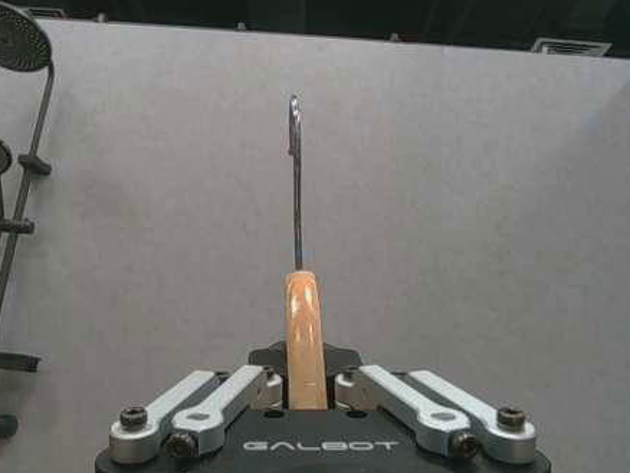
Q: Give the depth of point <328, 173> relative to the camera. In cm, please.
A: approximately 162.8 centimetres
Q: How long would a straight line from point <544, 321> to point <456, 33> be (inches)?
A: approximately 139.8 inches
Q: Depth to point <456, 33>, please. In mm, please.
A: approximately 4540 millimetres
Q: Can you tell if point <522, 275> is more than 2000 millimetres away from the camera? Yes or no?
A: no
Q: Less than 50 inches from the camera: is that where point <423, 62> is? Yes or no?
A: no
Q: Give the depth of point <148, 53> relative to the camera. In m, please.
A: approximately 1.703 metres
